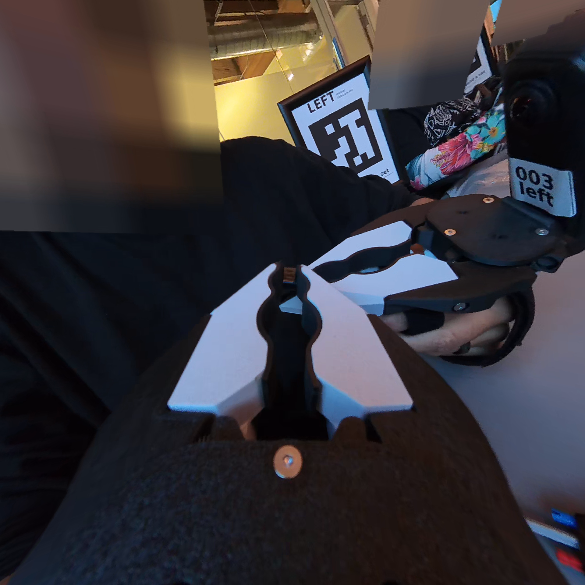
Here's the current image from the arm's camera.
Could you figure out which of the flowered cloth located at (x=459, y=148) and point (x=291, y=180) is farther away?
The flowered cloth located at (x=459, y=148).
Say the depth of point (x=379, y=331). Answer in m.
Approximately 0.087 m.
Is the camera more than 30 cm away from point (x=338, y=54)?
Yes.
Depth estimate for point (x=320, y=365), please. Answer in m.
Approximately 0.075 m.
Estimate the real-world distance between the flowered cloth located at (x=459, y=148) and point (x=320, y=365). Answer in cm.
Approximately 80.3 cm.
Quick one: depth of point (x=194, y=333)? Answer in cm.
Approximately 8.6 cm.
